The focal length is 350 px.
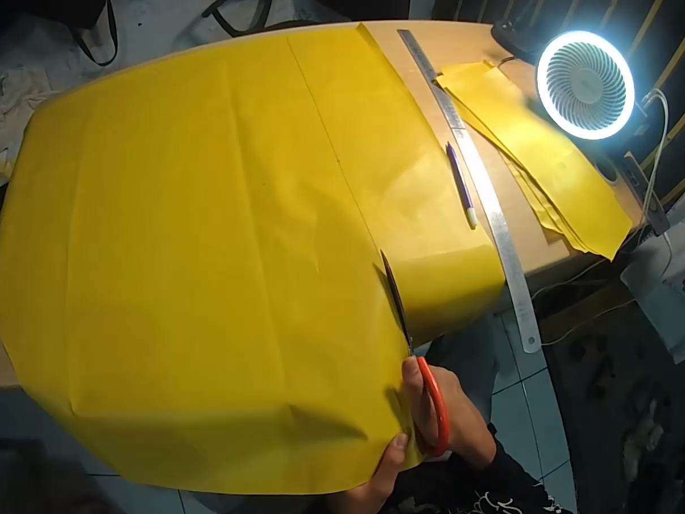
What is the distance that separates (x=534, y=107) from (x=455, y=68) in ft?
0.524

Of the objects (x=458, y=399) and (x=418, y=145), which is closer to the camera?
(x=458, y=399)

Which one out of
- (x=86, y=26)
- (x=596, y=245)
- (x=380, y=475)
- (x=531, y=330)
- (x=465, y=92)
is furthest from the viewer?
(x=86, y=26)

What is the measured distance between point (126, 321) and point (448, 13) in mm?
1477

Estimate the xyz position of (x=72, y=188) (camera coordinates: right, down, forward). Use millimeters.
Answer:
(-390, -99, 390)

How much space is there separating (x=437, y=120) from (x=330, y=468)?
0.474 meters

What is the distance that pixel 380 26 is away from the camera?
595 mm

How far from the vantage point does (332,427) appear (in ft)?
0.929

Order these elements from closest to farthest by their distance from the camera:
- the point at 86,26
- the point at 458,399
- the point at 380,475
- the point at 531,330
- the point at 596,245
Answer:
1. the point at 380,475
2. the point at 458,399
3. the point at 531,330
4. the point at 596,245
5. the point at 86,26

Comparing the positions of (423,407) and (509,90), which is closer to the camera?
(423,407)

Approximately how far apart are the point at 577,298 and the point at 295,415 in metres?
1.053

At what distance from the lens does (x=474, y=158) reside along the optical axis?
1.522ft

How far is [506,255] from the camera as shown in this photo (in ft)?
1.315

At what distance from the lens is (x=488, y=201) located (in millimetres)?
434

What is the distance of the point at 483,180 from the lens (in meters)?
0.448

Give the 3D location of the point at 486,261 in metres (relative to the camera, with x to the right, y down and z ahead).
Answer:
(0.172, 0.006, 0.392)

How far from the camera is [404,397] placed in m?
0.308

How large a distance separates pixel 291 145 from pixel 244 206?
0.112 meters

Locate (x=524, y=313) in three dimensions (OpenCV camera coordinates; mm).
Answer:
(215, 67, 369)

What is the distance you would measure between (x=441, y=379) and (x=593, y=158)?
0.496 m

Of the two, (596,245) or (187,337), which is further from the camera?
(596,245)

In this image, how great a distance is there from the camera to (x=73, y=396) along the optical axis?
0.283 m

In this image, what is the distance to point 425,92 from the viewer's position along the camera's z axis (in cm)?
51.5
